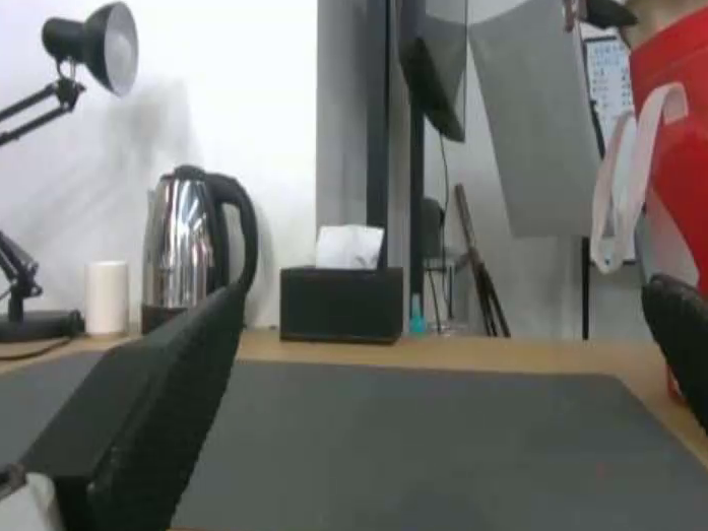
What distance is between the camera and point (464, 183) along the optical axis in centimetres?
291.6

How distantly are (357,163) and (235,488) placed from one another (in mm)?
865

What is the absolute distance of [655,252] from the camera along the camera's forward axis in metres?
0.436

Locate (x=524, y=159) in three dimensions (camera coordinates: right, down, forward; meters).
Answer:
(0.654, -0.299, 1.815)

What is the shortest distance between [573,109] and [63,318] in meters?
1.447

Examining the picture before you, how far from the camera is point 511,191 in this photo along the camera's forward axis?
1.962m

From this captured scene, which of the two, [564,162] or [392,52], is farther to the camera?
[564,162]

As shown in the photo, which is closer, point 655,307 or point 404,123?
point 655,307

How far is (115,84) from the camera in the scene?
880 mm

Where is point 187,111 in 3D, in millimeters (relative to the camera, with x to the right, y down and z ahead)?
(-334, -236, 1041)

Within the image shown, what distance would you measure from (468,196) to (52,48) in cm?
237.6

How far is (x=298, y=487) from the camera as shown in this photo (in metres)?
0.370

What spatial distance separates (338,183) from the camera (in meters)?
1.079

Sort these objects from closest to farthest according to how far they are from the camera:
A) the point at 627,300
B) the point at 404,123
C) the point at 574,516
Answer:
the point at 574,516 < the point at 404,123 < the point at 627,300

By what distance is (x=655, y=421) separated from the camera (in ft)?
1.551

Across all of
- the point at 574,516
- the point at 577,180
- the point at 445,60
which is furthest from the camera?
the point at 577,180

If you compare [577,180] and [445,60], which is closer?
[445,60]

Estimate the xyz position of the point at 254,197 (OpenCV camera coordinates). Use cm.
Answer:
(-19.2, -10.1, 100.8)

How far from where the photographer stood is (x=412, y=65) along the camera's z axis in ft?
2.965

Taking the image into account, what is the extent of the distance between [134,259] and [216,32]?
0.395 meters

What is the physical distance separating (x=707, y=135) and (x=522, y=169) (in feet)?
5.071

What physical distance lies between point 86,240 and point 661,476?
112.1cm

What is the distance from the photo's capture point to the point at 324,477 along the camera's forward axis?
1.268ft
